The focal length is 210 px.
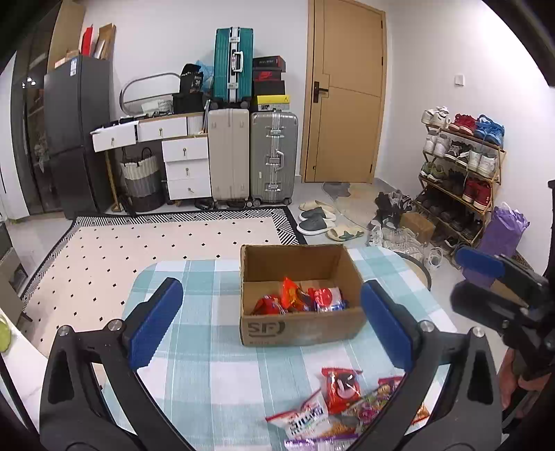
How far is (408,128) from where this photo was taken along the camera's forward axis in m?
2.182

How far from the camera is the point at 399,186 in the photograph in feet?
8.403

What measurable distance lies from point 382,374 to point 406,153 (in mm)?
2792

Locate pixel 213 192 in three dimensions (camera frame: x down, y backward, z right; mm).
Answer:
(-249, -1927, -547)

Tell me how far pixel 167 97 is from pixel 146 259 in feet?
5.271

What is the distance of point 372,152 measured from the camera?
2739mm

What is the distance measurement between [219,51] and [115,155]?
1.415m

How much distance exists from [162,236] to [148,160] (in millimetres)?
737

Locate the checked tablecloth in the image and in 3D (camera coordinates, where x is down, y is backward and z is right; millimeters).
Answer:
[208,368], at (275, -312, -119)

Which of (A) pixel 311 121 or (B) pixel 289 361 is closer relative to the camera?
(B) pixel 289 361

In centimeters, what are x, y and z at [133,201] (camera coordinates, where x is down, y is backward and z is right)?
(-18.4, -183.7, -141.0)

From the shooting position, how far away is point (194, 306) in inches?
17.53

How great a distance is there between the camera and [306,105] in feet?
7.381

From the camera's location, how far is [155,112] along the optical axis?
1731 mm

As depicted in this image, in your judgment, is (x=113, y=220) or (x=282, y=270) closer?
(x=282, y=270)

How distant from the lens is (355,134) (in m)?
2.546

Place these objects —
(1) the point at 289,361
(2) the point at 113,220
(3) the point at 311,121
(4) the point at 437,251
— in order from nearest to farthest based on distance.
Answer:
1. (1) the point at 289,361
2. (4) the point at 437,251
3. (2) the point at 113,220
4. (3) the point at 311,121

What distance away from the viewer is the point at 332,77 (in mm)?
2118
